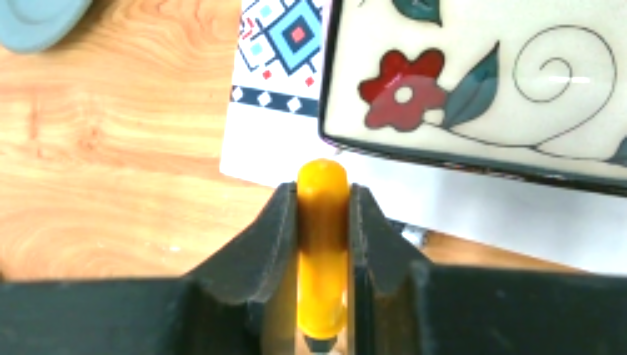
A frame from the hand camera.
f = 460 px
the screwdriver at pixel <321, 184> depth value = 13 cm
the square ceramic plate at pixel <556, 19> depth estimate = 17 cm
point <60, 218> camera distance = 37 cm
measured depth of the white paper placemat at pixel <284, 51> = 25 cm
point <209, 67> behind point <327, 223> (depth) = 16 cm
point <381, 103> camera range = 21 cm
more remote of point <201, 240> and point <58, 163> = point <58, 163>
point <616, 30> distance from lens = 16 cm
